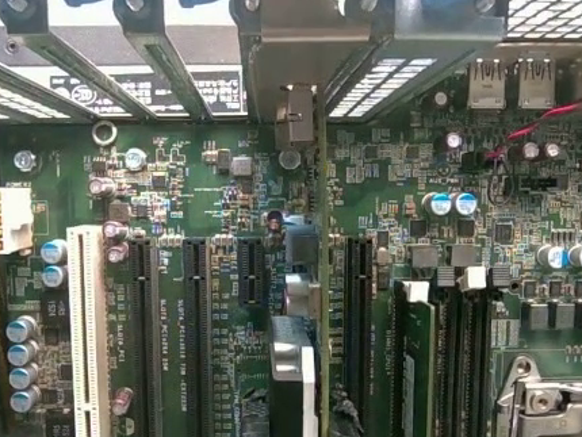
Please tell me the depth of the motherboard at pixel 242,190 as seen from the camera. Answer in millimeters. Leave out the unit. 203
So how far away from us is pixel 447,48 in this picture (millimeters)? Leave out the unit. 103
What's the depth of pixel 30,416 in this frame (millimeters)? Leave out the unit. 198
